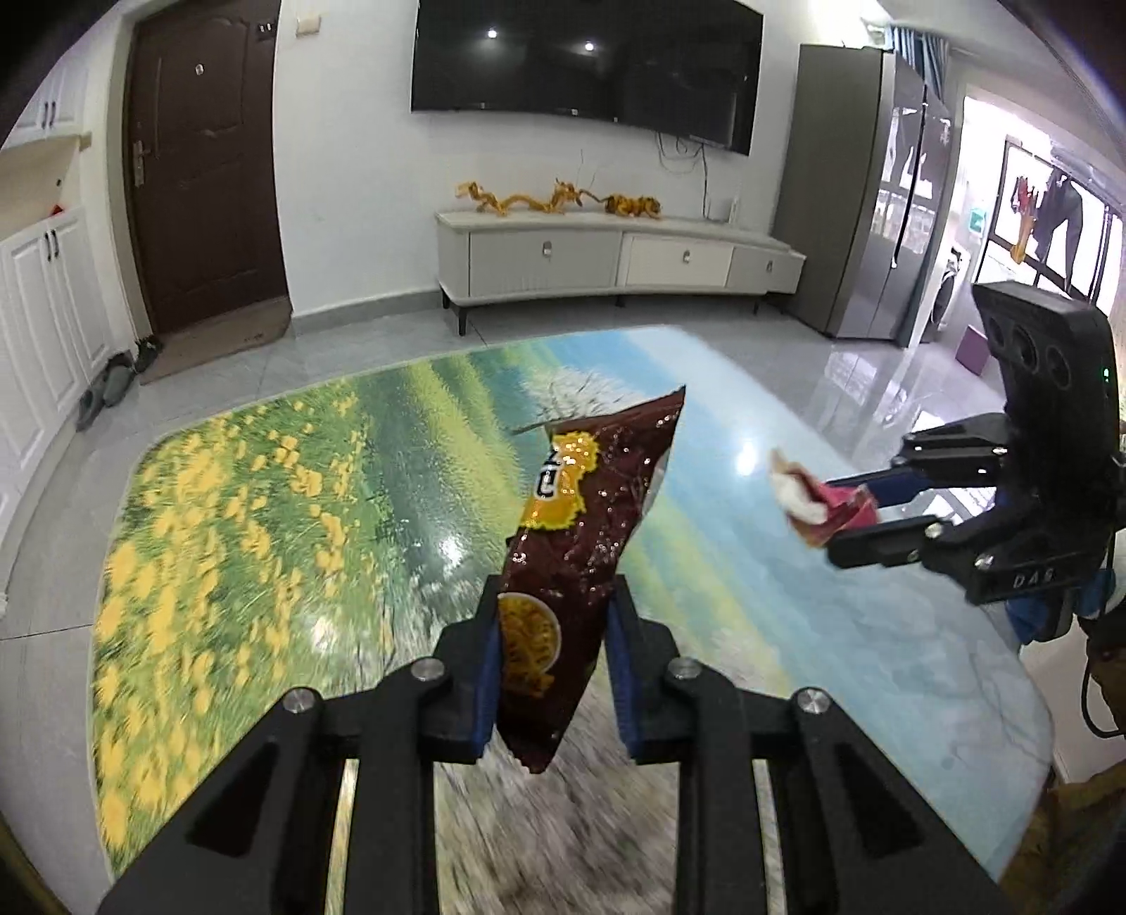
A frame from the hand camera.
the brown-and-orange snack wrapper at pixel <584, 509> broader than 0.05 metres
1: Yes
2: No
2
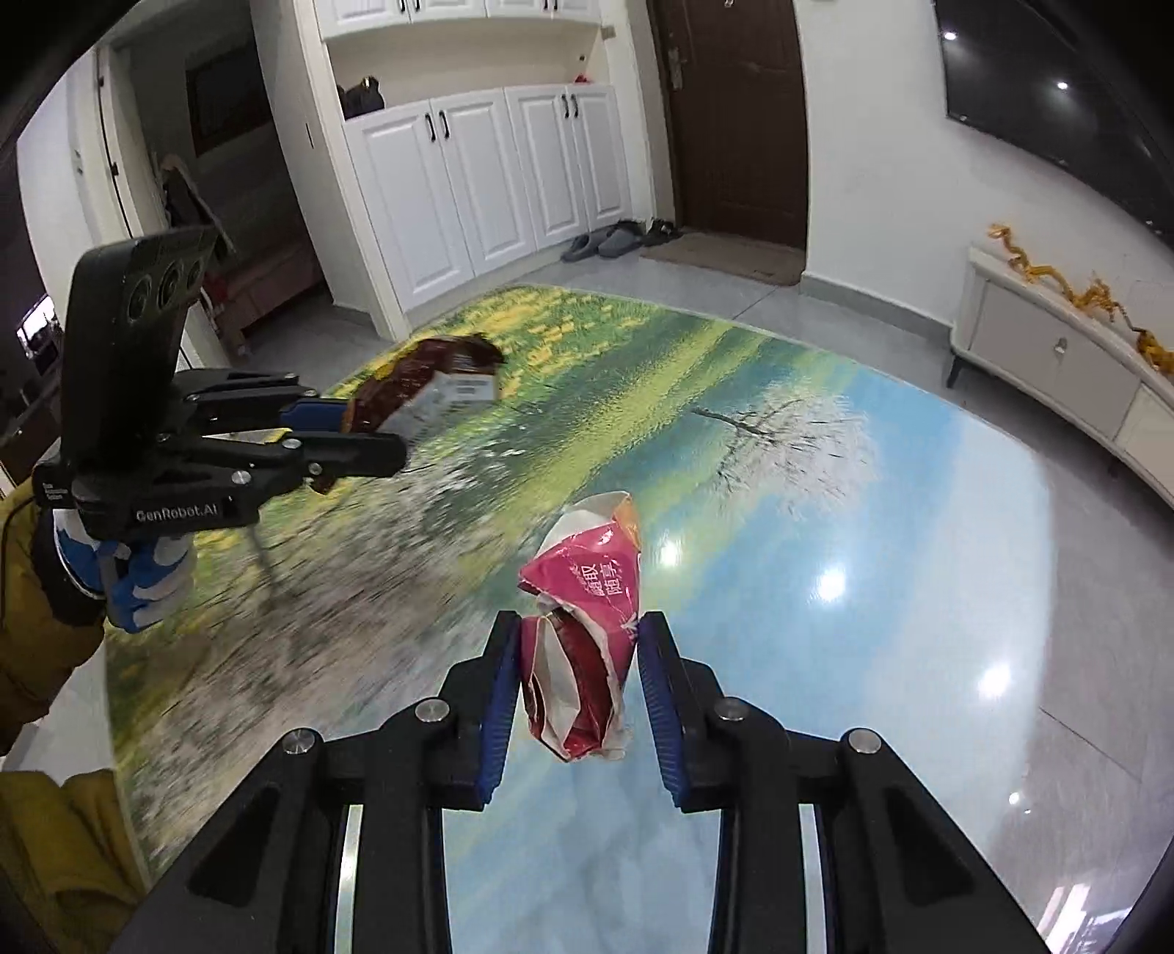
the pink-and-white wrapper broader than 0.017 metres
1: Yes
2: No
1
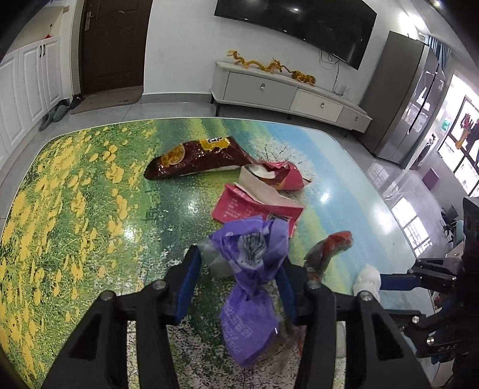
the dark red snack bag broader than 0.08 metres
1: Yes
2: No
2
